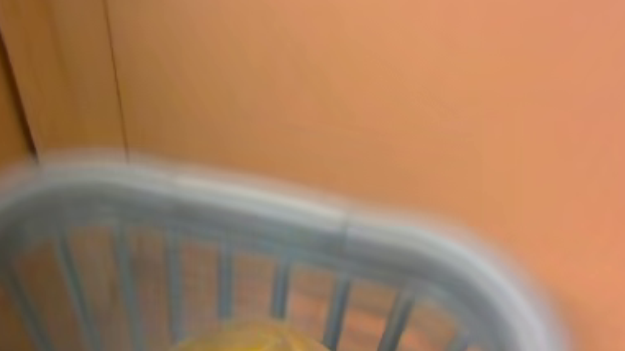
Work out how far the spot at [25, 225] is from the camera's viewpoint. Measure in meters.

0.281 metres

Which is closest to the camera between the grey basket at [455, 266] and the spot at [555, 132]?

the grey basket at [455, 266]

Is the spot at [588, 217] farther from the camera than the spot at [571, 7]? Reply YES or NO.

YES

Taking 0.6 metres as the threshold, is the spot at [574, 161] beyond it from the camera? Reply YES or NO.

NO

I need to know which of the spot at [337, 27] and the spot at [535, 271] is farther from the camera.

the spot at [535, 271]

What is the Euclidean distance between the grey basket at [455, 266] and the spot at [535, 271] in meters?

0.241 metres

